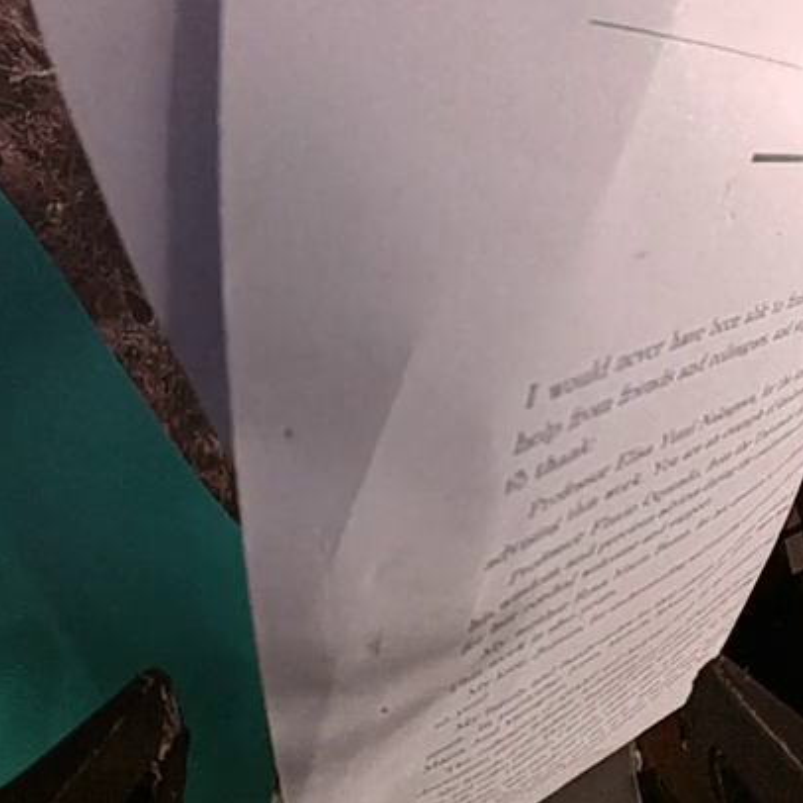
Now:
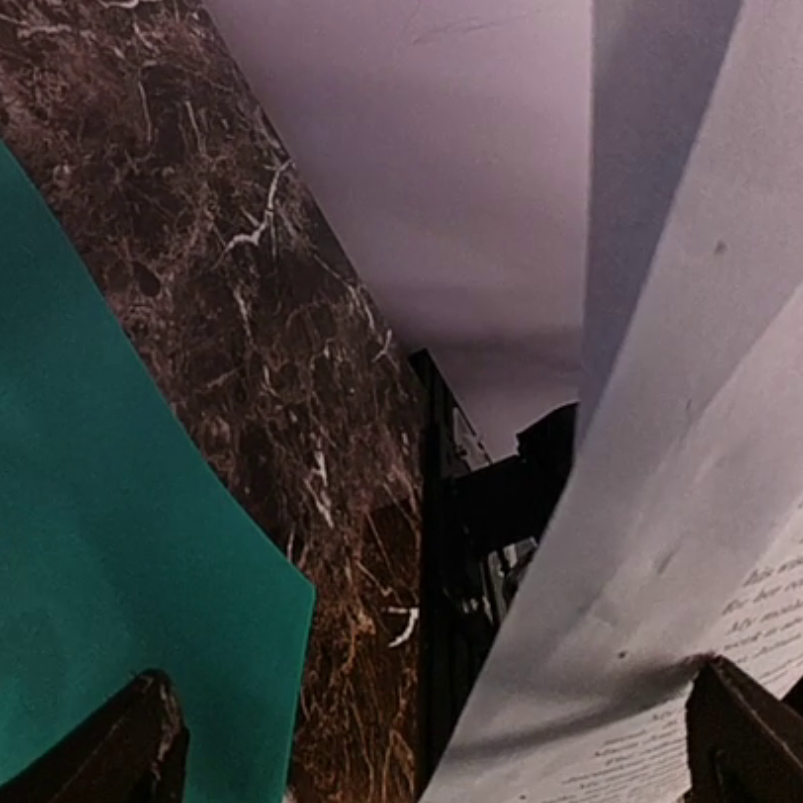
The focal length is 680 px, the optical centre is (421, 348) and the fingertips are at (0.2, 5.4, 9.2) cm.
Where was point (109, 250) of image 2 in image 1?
[102, 281]
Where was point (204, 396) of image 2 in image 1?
[196, 416]
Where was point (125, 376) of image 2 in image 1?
[117, 399]
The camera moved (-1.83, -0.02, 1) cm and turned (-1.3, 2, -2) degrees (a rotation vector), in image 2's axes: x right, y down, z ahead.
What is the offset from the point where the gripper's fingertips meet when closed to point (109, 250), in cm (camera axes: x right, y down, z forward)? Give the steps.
In image 1: (102, 281)
Lens distortion: too large to triangulate
Depth ≈ 24.2 cm
Right of the camera ≈ -12.0 cm
Down from the camera ≈ -3.8 cm
Offset = (right, down, depth) - fingertips = (-12.0, -3.8, 24.2) - (0.2, 5.4, 9.2) = (-12.2, -9.2, 15.0) cm
Between the fingers? no
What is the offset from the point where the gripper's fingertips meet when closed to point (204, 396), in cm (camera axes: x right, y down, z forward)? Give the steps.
In image 1: (196, 416)
Lens distortion: small
With the camera's turn undone = (196, 416) rotated by (1.3, -2, 2) degrees = (168, 393)
Disparity in x = 168 - 204 = -36 px
Pixels from centre = 168 - 421 = -253 px
Depth = (focal length · move right - pixels from centre · move ahead) / disparity = (680 · (-1.83) - (-253) · 1) / (-36) = (-1244.4 - (-253)) / (-36) = -991.4 / (-36) = 27.5 cm
Right of the camera ≈ -9.1 cm
Down from the camera ≈ 2.0 cm
Offset = (right, down, depth) - fingertips = (-9.1, 2.0, 27.5) - (0.2, 5.4, 9.2) = (-9.3, -3.4, 18.3) cm
Between the fingers? no
